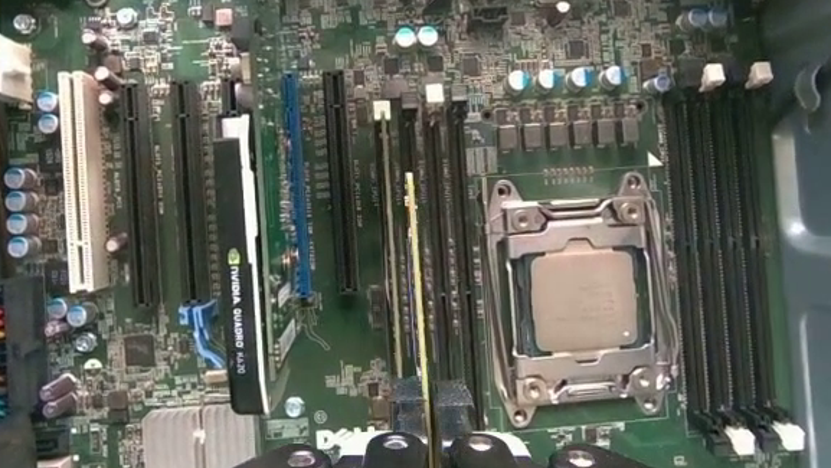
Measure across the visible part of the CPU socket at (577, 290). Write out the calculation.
Actual size ≈ 8.2 cm
Opposite edges: (569, 201), (588, 399)
Size in the image = √((588 − 569)² + (399 − 201)²) = 199 px
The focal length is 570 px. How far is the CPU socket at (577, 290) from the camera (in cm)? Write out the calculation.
Depth = focal length × actual size / size in the image = 570 × 8.2 / 199 = 23.5 cm
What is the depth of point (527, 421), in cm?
23.7
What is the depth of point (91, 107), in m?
0.225
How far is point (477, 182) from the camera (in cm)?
24.0
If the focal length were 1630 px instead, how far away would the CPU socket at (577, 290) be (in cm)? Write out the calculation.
Depth = focal length × actual size / size in the image = 1630 × 8.2 / 199 = 67.2 cm
